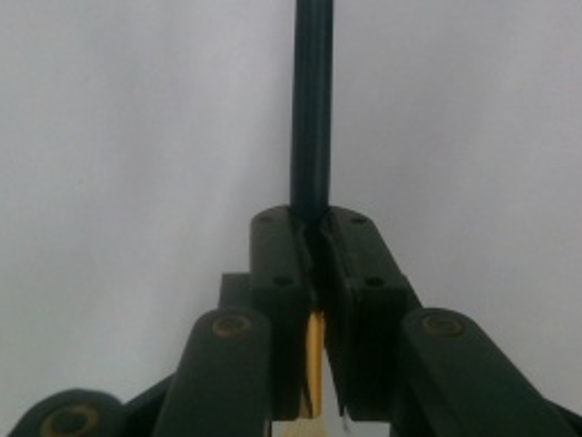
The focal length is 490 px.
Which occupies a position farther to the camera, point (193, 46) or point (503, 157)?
point (503, 157)

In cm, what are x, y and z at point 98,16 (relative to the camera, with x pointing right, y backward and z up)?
(-5.7, -14.0, 5.9)

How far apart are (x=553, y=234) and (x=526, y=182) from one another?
0.83 inches

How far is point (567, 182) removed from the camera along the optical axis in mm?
172

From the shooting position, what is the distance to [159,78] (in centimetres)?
14.5

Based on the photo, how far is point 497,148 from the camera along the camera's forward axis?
0.167m

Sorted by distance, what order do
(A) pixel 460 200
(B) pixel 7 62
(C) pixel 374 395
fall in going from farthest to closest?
(A) pixel 460 200 > (B) pixel 7 62 > (C) pixel 374 395

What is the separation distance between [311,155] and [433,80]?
8.8cm

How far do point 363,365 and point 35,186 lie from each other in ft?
0.381

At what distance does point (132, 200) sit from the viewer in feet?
0.482

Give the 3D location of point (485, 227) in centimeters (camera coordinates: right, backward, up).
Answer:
(6.5, -16.9, -0.3)

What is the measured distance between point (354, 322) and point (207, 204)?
0.090 meters

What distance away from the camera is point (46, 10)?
137 millimetres

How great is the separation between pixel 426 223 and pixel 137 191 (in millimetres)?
94

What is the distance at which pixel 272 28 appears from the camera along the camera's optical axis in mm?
150

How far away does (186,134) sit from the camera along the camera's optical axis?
148mm

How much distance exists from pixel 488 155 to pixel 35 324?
15.5cm

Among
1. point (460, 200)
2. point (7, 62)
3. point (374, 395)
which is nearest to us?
point (374, 395)

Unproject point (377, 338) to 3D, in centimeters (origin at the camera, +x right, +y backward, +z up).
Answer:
(1.2, -7.1, -1.7)

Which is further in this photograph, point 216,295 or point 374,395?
point 216,295

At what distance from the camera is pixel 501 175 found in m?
0.168

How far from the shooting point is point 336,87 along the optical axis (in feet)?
0.508
